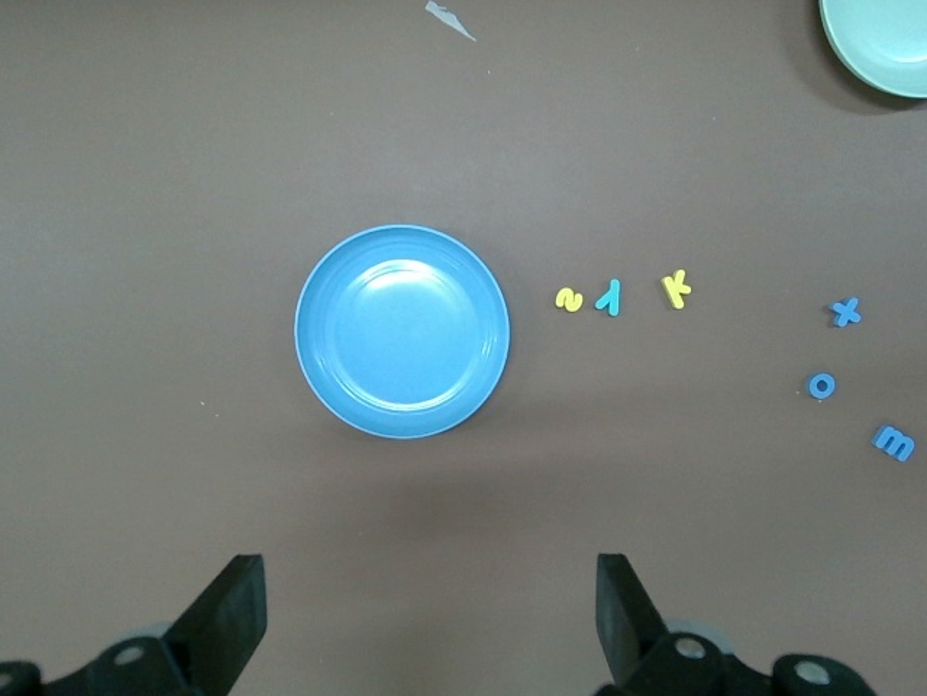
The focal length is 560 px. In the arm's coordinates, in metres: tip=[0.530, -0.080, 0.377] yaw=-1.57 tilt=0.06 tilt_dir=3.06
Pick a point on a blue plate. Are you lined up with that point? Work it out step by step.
Blue plate: pixel (400, 329)
Going straight down, the gripper lands at: (459, 361)
Error right in the picture ≈ -0.055 m
Error up in the picture ≈ 0.030 m
Picture right, in the arm's axes = (cos(yaw), sin(yaw)) = (cos(-1.57), sin(-1.57)) = (0.001, -1.000)
Picture up, in the arm's axes = (-sin(yaw), cos(yaw)) = (1.000, 0.001)
Move = error right · picture right + error up · picture up = -0.055 · (0.001, -1.000) + 0.030 · (1.000, 0.001) = (0.030, 0.055) m
Goal = tip + move = (0.530, -0.080) + (0.030, 0.055) = (0.560, -0.025) m
Distance to move = √(0.030² + 0.055²) = 0.063 m
Lined up (within 0.02 m)? 0.063 ≥ 0.02, so no
